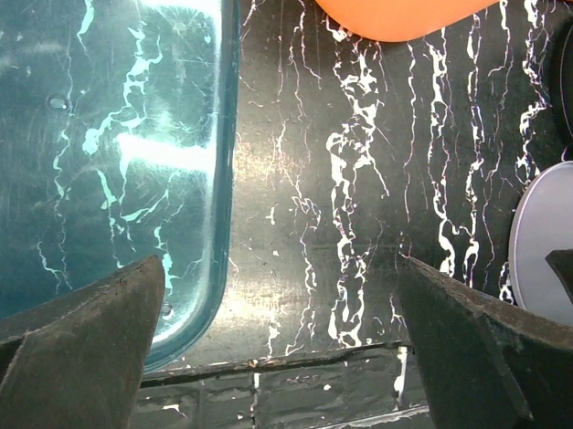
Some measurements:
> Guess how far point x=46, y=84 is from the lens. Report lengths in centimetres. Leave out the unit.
29.1
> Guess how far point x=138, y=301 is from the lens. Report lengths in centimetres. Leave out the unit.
12.5
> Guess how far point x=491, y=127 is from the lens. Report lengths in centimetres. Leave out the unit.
48.3
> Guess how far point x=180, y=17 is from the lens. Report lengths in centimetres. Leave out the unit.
33.1
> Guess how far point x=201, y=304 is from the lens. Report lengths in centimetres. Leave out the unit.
33.8
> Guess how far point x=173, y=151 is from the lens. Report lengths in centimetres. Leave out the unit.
32.8
